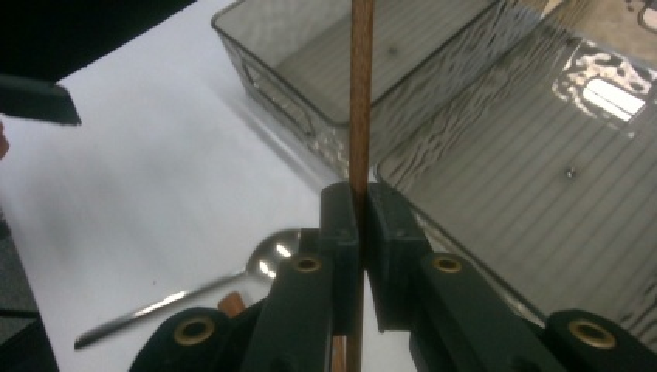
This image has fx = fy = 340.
The depth at the surface at x=532, y=188 is 24.6 centimeters.
The depth at the surface at x=225, y=256 is 25.3 centimeters.
The depth at the surface at x=168, y=75 is 34.7 centimeters.
The depth at the surface at x=166, y=171 is 29.4 centimeters.
The depth at the surface at x=161, y=205 is 27.9 centimeters.
The depth at the surface at x=36, y=299 is 25.5 centimeters.
As the crow flies, the surface at x=532, y=188 to the surface at x=219, y=51 is 31.9 centimeters.
